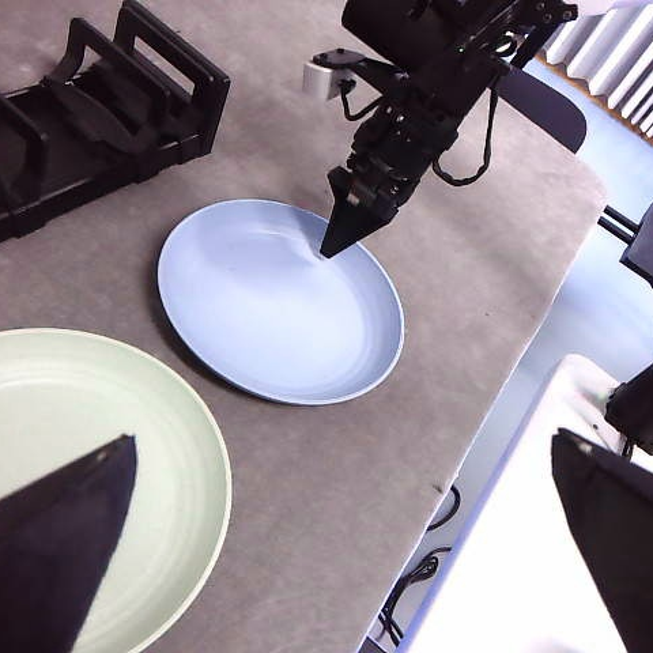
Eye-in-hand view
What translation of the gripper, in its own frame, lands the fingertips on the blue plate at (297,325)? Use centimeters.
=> Left by 3.8 centimeters; down by 9.9 centimeters; forward by 34.7 centimeters
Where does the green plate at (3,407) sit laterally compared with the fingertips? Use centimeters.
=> Left by 19.8 centimeters
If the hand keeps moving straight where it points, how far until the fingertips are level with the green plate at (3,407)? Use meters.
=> ~0.206 meters
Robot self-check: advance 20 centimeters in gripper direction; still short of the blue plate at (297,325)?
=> Yes
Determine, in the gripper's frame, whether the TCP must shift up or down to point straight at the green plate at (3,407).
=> Down
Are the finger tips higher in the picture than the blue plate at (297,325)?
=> No
